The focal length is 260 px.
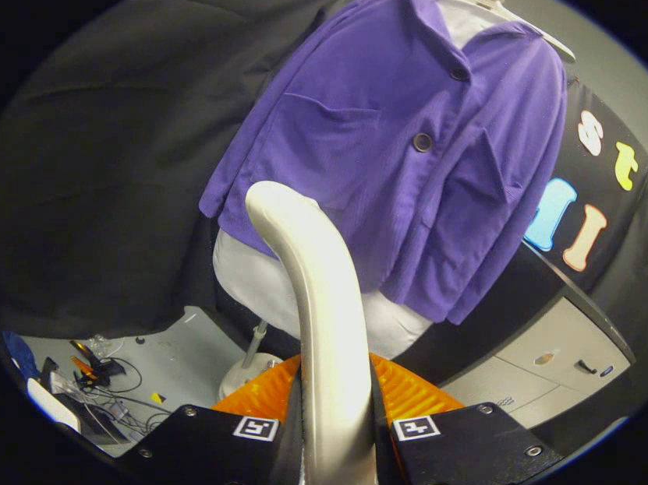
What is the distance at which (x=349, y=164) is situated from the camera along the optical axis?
265mm

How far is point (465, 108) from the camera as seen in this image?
203 millimetres

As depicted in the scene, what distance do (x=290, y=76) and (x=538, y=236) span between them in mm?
938

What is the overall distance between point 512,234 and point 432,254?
0.118m

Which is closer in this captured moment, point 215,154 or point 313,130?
point 313,130

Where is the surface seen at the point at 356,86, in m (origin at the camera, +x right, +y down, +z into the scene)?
(0.035, -0.206, 0.239)

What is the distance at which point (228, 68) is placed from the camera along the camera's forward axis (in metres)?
0.589

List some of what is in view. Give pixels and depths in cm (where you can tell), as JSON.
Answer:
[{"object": "white garment", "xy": [267, 276], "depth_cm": 31.3}, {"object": "cream-coloured garment steamer", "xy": [318, 307], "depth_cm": 11.1}, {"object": "white hanger", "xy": [493, 4]}, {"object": "grey cabinet", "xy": [548, 362]}, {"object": "purple buttoned jacket", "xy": [392, 144], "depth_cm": 23.3}]

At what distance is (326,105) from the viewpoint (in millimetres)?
250

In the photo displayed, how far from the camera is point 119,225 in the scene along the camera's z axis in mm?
581

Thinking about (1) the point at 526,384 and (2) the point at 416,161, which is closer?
(2) the point at 416,161

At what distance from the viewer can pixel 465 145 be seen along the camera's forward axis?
206mm

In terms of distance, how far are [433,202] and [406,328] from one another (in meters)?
0.172

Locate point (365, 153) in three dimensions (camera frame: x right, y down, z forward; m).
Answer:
(0.043, -0.109, 0.256)

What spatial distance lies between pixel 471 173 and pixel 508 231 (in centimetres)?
11.0

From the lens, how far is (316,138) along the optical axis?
265 mm

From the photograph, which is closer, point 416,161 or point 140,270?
point 416,161

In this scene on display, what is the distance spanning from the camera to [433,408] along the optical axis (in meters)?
0.072
